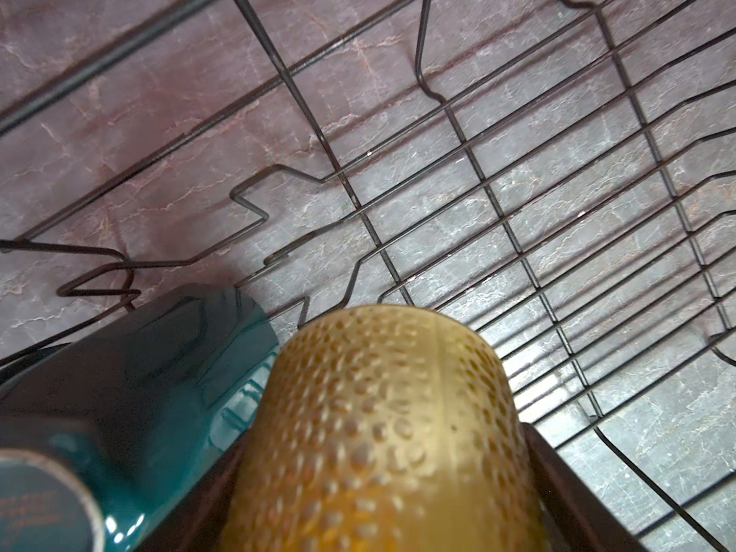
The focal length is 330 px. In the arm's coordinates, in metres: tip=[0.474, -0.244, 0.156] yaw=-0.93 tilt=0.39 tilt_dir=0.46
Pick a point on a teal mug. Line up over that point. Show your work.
Teal mug: at (122, 396)
Spot straight below the gripper: (371, 314)
Offset right in the picture ≈ -0.083 m
Offset up in the picture ≈ 0.009 m (measured in the arm's xy plane; from this camera angle, the point appears below the landing spot)
Picture right, in the arm's axes = (cos(yaw), sin(yaw)) = (cos(-0.93), sin(-0.93)) = (0.598, -0.802)
Picture up, in the arm's axes = (-sin(yaw), cos(yaw)) = (0.802, 0.598)
Move = offset right · picture right + offset up · picture up = -0.083 · (0.598, -0.802) + 0.009 · (0.802, 0.598) = (-0.042, 0.072) m
Target = tip + move = (0.474, -0.244) + (-0.042, 0.072) = (0.432, -0.172) m
Distance to move = √((-0.042)² + 0.072²) = 0.083 m
Lined up already (within 0.02 m)? 0.083 ≥ 0.02, so no
